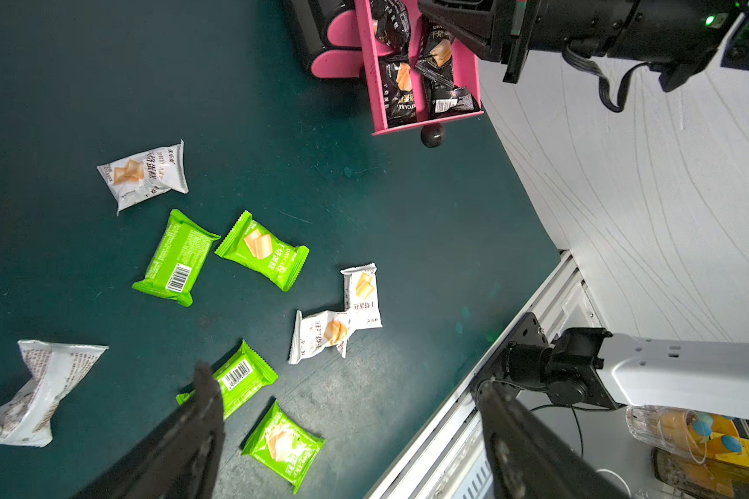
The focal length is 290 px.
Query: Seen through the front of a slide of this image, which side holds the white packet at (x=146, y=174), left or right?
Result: Left
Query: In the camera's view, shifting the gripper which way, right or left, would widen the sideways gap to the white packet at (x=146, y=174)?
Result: Right
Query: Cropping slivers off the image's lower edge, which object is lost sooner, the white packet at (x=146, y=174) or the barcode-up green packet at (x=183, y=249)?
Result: The barcode-up green packet
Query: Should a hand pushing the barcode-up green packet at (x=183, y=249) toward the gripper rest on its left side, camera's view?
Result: Yes
